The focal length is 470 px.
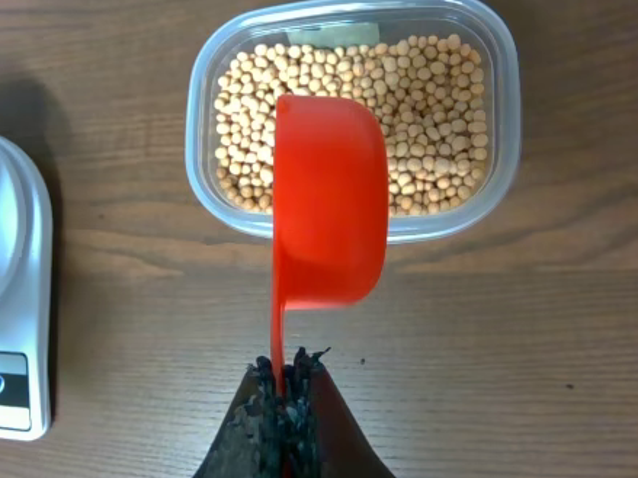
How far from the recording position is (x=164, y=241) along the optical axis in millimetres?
315

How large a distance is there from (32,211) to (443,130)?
0.270 metres

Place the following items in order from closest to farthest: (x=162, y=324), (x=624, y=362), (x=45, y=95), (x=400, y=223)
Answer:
(x=400, y=223) → (x=624, y=362) → (x=162, y=324) → (x=45, y=95)

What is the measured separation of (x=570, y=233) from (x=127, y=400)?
29.5 centimetres

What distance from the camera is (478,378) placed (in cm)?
27.7

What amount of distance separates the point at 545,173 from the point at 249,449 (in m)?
0.263

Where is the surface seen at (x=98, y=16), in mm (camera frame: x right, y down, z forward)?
(-167, -169, 338)

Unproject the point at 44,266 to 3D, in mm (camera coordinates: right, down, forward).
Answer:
(-191, 19, 311)

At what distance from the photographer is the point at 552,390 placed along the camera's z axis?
0.271 meters

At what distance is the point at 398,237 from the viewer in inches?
8.71

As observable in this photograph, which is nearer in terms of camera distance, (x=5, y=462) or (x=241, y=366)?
(x=241, y=366)

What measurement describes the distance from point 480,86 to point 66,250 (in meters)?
0.290

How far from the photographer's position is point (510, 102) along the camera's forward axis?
22.1 centimetres

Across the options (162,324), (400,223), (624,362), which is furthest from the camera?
(162,324)

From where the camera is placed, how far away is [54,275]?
0.328 meters

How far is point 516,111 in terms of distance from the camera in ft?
0.724

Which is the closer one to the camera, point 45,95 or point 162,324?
point 162,324

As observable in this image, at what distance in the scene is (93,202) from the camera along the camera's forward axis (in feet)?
1.072

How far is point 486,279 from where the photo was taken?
28.1cm

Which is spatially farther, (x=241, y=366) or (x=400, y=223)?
(x=241, y=366)

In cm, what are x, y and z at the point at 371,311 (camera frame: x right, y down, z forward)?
(3.1, 4.4, 28.9)

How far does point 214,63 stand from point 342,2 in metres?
0.071

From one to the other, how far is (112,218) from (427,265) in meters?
0.216
